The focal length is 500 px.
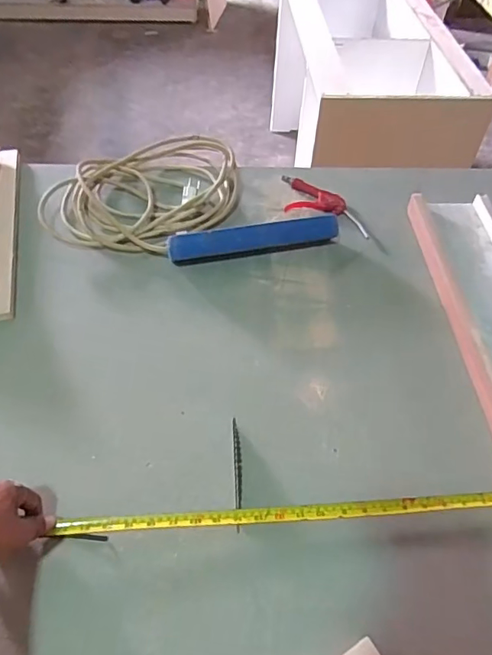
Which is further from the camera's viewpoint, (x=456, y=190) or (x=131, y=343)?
(x=456, y=190)

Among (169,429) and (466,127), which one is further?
(466,127)

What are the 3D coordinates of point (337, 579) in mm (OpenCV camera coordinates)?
(103, 284, 567)

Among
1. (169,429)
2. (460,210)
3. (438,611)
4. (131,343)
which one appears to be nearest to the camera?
(438,611)

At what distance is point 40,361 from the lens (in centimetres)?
74.4

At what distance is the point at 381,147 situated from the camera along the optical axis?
5.459ft

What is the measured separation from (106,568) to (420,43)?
6.586 ft

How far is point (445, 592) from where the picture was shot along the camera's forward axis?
1.847 ft

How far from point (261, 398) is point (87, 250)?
1.425ft

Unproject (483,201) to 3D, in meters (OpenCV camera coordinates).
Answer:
(0.466, -0.246, 0.983)

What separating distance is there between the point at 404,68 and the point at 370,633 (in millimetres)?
1979

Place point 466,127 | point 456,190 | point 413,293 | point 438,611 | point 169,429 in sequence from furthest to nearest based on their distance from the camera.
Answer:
point 466,127 > point 456,190 > point 413,293 > point 169,429 > point 438,611

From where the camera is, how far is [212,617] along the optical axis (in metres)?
0.54

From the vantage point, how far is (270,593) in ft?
1.84

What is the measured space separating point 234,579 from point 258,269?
506mm

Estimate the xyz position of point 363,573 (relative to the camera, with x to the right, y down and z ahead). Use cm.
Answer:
(13.4, 28.1, 57.2)

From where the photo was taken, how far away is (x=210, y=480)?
64.5cm

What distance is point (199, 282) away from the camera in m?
0.87

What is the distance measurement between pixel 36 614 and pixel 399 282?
0.70m

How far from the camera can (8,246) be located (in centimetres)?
88.9

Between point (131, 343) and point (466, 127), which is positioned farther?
point (466, 127)

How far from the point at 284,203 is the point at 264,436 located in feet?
1.69

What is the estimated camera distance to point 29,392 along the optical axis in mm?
706
